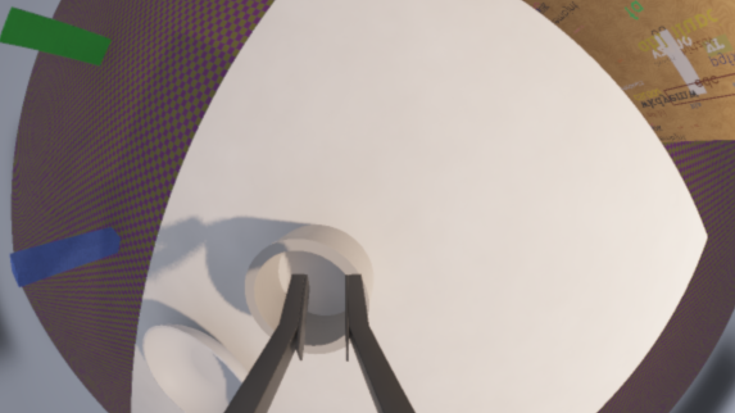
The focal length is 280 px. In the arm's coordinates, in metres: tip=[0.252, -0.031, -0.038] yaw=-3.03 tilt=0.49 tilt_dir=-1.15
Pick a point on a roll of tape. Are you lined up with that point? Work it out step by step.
Roll of tape: pixel (272, 291)
Where the gripper would land: (340, 258)
Error right in the image ~ -0.063 m
Error up in the image ~ -0.043 m
Image right, in the arm's axes = (cos(yaw), sin(yaw)) = (cos(-3.03), sin(-3.03)) = (-0.994, -0.111)
Image up, in the arm's axes = (-sin(yaw), cos(yaw)) = (0.111, -0.994)
Move = error right * image right + error up * image up = -0.063 * (-0.994, -0.111) + (-0.043) * (0.111, -0.994) = (0.058, 0.050) m
Goal = tip + move = (0.252, -0.031) + (0.058, 0.050) = (0.310, 0.019) m
Length of the move = sqrt(0.058**2 + 0.050**2) = 0.077 m
Lined up (within 0.02 m)? 0.077 >= 0.02, so no
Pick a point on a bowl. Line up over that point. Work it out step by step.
Bowl: pixel (193, 371)
Where the gripper would land: (340, 258)
Error right in the image ~ -0.203 m
Error up in the image ~ -0.190 m
Image right, in the arm's axes = (cos(yaw), sin(yaw)) = (cos(-3.03), sin(-3.03)) = (-0.994, -0.111)
Image up, in the arm's axes = (-sin(yaw), cos(yaw)) = (0.111, -0.994)
Move = error right * image right + error up * image up = -0.203 * (-0.994, -0.111) + (-0.190) * (0.111, -0.994) = (0.181, 0.211) m
Goal = tip + move = (0.252, -0.031) + (0.181, 0.211) = (0.433, 0.180) m
Length of the move = sqrt(0.181**2 + 0.211**2) = 0.278 m
Lined up before the move (within 0.02 m)? 0.278 >= 0.02, so no
